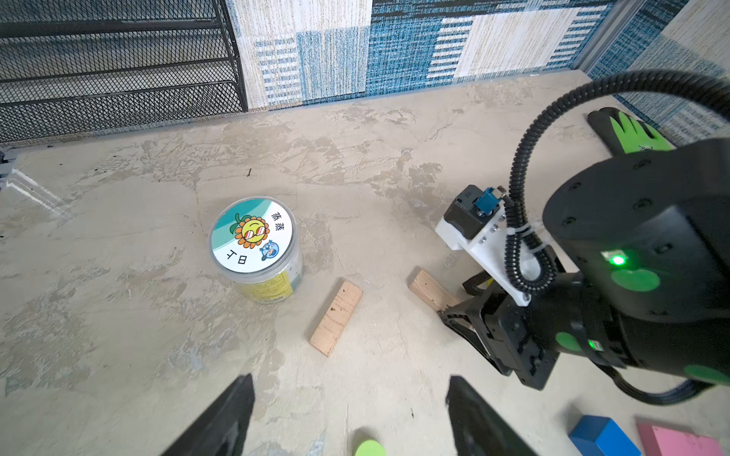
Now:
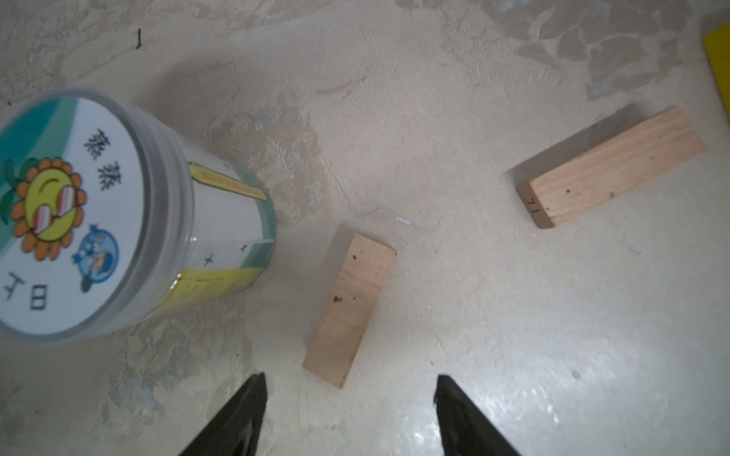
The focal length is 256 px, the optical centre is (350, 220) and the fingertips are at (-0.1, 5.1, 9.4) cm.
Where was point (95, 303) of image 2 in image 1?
[266, 264]
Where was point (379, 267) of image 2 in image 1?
[355, 297]
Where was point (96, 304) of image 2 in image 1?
[267, 264]
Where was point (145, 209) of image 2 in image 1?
[291, 239]
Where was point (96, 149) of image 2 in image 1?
[275, 218]
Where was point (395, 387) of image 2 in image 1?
[354, 365]
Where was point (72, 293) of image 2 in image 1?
[257, 260]
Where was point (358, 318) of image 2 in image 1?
[342, 320]
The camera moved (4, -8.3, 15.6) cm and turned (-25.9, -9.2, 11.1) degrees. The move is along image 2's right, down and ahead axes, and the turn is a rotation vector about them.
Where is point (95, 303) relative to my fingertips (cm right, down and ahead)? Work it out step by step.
Same point in image 1: (266, 264)
Lens distortion: small
Without the rotation = (266, 264) rotated by (25.9, 9.2, -11.1) degrees = (308, 158)
Disparity in x = 308 - 95 = 213 px
Pixels from centre = 308 - 350 = -42 px
Depth = (focal length * move right - pixels from centre * move ahead) / disparity = (256 * 4 - (-42) * 15.6) / 213 = (1024 - (-655.2)) / 213 = 1679.2 / 213 = 7.9 cm
Right of the camera ≈ -7.9 cm
Down from the camera ≈ 2.4 cm
From the fingertips = (right, down, depth) - fingertips = (-7.9, 2.4, 7.9) - (-0.1, 5.1, 9.4) = (-7.8, -2.7, -1.5) cm
Between the fingers? no
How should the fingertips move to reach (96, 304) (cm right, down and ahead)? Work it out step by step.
Same point in image 1: (267, 264)
Lens distortion: small
Without the rotation = (267, 264) rotated by (25.9, 9.2, -11.1) degrees = (309, 158)
Disparity in x = 309 - 96 = 213 px
Pixels from centre = 309 - 350 = -41 px
Depth = (focal length * move right - pixels from centre * move ahead) / disparity = (256 * 4 - (-41) * 15.6) / 213 = (1024 - (-639.6)) / 213 = 1663.6 / 213 = 7.8 cm
Right of the camera ≈ -7.8 cm
Down from the camera ≈ 2.4 cm
From the fingertips = (right, down, depth) - fingertips = (-7.8, 2.4, 7.8) - (-0.1, 5.1, 9.4) = (-7.7, -2.7, -1.6) cm
Between the fingers? no
